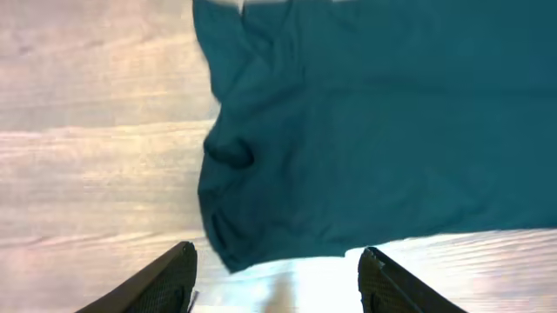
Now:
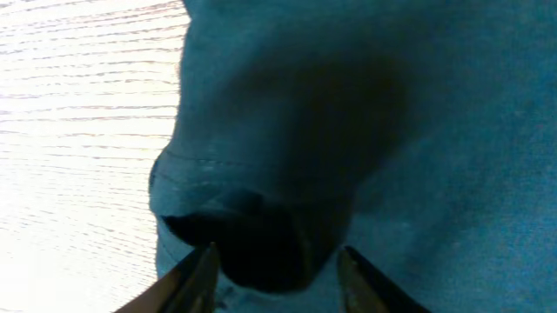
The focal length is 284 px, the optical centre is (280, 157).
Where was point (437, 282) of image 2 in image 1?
[290, 166]
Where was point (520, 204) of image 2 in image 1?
[303, 141]
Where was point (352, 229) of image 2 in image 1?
[266, 155]
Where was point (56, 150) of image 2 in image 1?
[145, 145]
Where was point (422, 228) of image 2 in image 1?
[284, 151]
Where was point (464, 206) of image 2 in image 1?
[292, 143]
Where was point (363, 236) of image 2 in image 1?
[269, 157]
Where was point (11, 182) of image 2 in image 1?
[114, 163]
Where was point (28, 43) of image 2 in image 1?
[137, 102]
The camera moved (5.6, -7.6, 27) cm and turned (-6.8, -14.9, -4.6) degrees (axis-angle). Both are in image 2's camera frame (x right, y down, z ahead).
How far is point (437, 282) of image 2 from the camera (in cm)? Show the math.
In image 1: (290, 166)
Lens distortion: small
With the camera's turn undone = (290, 166) rotated by (6.8, 14.9, 4.6) degrees = (367, 136)
Shift in y = 136 - 282 = -146 px
Pixels from centre = 136 - 157 = -21 px
Depth = (focal length * move down - pixels from centre * move ahead) / shift = (284 * (-7.6) - (-21) * 27) / (-146) = (-2158.4 - (-567)) / (-146) = -1591.4 / (-146) = 10.9 cm
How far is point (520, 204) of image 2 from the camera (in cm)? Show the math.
In image 1: (303, 141)
Lens distortion: small
With the camera's turn undone = (303, 141) rotated by (6.8, 14.9, 4.6) degrees = (384, 110)
Shift in x = 384 - 520 = -136 px
Pixels from centre = 384 - 280 = 104 px
Depth = (focal length * move right - pixels from centre * move ahead) / shift = (284 * 5.6 - 104 * 27) / (-136) = (1590.4 - 2808) / (-136) = -1217.6 / (-136) = 9.0 cm
